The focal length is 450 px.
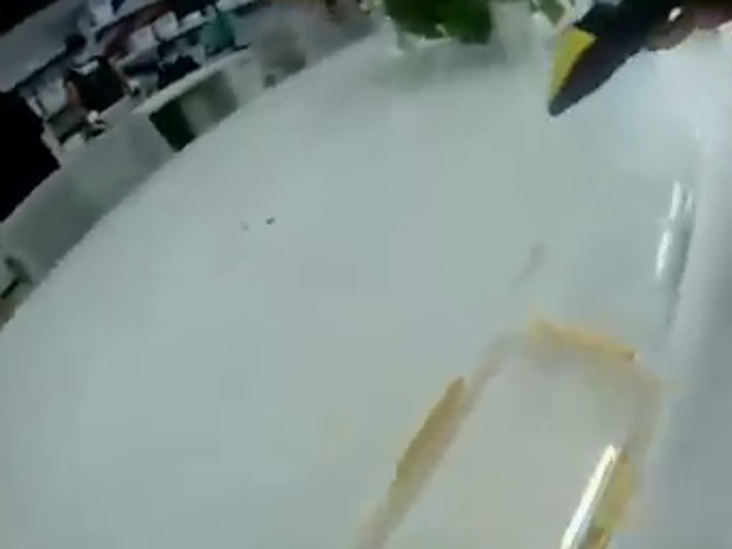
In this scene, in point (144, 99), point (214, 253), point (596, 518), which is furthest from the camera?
point (144, 99)

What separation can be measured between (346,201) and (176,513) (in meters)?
0.34

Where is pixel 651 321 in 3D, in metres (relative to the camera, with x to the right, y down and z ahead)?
(0.178, 0.023, 0.243)

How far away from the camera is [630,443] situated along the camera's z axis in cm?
19.2

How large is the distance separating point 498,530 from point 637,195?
0.999 ft

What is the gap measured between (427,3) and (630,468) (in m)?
0.78

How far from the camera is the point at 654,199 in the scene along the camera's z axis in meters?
0.33

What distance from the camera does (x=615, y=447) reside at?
19.3cm

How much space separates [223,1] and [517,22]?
417.0 centimetres

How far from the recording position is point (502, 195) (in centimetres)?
39.5

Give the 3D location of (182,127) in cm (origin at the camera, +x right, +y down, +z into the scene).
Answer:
(-145.4, -121.9, 328.6)

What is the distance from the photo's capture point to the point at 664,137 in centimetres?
40.3

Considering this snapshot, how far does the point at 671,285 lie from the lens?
0.26 meters

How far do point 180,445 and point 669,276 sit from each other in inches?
14.62

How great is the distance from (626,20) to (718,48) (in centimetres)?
80.3

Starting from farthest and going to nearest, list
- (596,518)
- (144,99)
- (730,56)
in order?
1. (144,99)
2. (730,56)
3. (596,518)

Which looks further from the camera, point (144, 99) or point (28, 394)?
point (144, 99)

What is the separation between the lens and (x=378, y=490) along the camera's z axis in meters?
0.22

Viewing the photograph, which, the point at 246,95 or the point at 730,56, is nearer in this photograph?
the point at 730,56

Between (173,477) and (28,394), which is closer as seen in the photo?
(173,477)

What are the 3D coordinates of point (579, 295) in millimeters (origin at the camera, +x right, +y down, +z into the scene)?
(141, 10, 279)

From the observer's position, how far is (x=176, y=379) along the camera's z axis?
1.169ft

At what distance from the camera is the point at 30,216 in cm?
77.5
